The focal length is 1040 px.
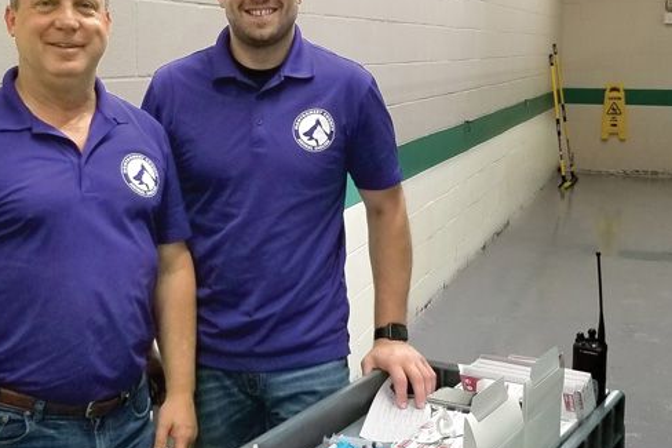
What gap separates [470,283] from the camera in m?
6.84

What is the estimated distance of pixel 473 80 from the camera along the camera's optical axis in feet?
24.1

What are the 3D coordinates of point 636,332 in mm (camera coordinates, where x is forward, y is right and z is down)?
(5624, 1609, 584)

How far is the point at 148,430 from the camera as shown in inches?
76.7

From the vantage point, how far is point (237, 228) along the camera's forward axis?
2.12m

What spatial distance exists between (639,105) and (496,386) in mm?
11522

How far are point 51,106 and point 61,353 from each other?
0.43 m

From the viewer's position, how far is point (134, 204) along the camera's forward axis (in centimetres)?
183

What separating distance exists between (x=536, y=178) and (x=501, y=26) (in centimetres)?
274

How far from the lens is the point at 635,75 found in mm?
12346

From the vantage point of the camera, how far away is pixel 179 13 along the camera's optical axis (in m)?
2.88

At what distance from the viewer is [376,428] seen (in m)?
1.82

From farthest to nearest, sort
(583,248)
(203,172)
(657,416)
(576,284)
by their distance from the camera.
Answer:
(583,248) > (576,284) > (657,416) > (203,172)

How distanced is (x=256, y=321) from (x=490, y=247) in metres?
6.09

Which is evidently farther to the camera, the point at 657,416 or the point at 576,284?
the point at 576,284

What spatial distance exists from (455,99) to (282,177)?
4661 millimetres

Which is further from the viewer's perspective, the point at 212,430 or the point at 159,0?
the point at 159,0

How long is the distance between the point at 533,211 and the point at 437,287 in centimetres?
371

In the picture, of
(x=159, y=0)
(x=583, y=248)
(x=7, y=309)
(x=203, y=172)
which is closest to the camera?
(x=7, y=309)

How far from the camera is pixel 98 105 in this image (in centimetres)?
188

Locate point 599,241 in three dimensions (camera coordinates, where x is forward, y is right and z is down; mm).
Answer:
(8319, 2082, 144)

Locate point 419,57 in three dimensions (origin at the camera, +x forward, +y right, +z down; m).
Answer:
(5.58, 0.44, -0.88)

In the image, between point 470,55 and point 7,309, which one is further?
point 470,55
